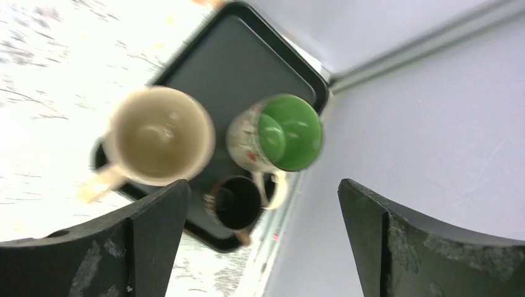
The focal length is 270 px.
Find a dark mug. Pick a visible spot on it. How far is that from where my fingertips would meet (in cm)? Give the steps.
Where the fingertips would meet: pixel (263, 184), depth ≈ 14.9 cm
Dark mug: pixel (232, 200), depth ≈ 38.8 cm
Ahead = object depth − fingertip depth = 38.8 − 14.9 = 23.9 cm
Right of the fingertips ≈ -4.6 cm
Down from the fingertips ≈ 5.3 cm
Straight-line distance = √(ahead² + right² + down²) = √(23.9² + (-4.6)² + 5.3²) = 24.9 cm
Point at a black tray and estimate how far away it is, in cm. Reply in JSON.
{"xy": [238, 65], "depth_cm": 44.2}
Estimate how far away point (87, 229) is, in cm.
7.8
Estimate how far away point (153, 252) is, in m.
0.102
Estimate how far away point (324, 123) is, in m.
0.528
